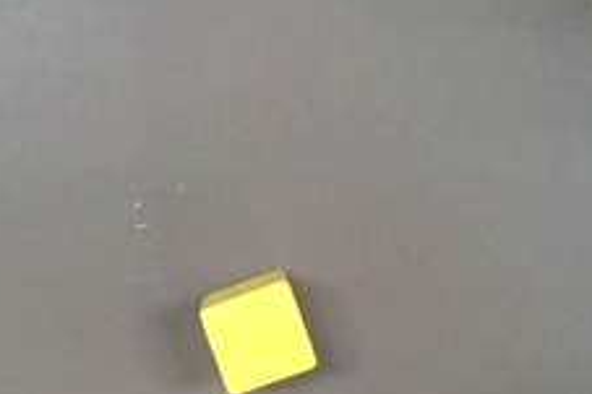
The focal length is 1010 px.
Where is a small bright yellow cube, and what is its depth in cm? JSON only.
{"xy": [251, 322], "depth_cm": 53.4}
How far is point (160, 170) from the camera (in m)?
0.578
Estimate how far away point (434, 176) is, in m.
0.566
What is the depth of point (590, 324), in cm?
56.6
